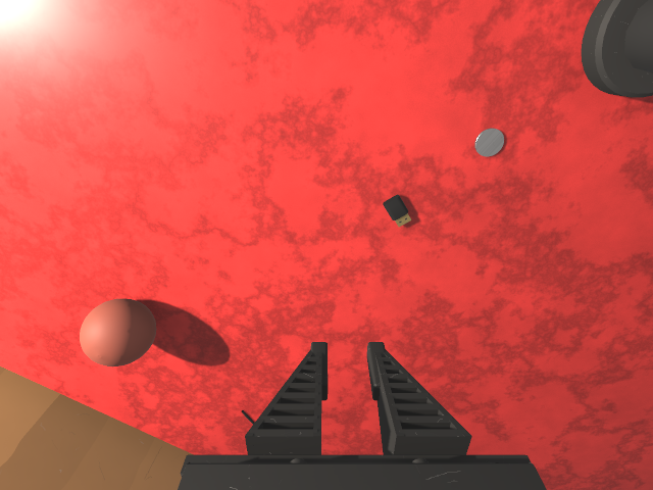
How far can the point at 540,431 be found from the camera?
0.490 meters

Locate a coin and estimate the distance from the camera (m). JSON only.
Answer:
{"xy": [489, 142], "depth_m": 0.306}

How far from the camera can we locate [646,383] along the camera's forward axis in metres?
0.438

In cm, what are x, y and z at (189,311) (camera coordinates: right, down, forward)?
(-16.3, 7.9, 41.3)

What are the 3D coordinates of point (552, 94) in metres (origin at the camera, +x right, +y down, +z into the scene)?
(0.187, -0.125, 0.288)

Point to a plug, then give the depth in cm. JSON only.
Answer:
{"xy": [397, 210], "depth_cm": 33.3}

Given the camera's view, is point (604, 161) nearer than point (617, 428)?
Yes

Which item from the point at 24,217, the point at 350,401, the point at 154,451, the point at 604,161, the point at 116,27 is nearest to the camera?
the point at 116,27

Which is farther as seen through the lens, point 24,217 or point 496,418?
point 496,418

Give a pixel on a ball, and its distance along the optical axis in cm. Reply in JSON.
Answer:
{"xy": [117, 332], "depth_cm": 35.2}

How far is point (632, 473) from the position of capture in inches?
20.75

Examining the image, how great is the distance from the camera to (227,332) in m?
0.426

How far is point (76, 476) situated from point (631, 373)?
713 millimetres

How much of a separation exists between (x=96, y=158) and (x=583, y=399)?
0.636m

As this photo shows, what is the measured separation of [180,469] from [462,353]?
0.454m

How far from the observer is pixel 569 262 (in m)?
0.362

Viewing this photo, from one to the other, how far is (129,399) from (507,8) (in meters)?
0.620

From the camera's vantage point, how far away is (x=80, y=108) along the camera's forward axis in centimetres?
30.9

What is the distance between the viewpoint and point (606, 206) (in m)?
0.332

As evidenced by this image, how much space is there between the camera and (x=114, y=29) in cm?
27.9
